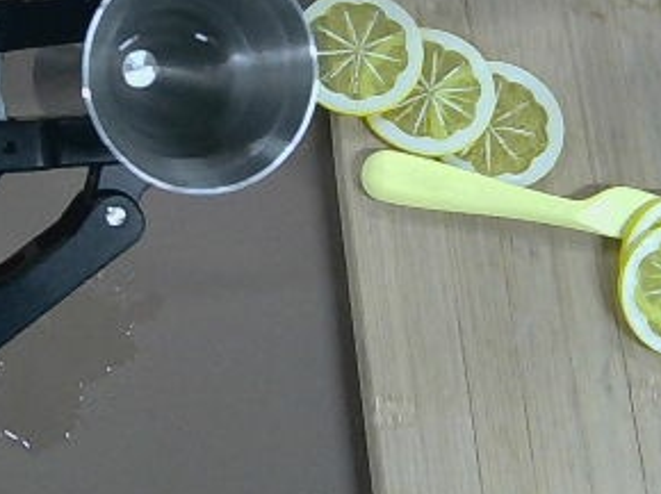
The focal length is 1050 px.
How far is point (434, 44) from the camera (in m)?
0.462
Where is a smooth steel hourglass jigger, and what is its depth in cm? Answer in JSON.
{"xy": [203, 71], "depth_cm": 24.9}
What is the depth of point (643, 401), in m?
0.437
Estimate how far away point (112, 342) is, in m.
0.450
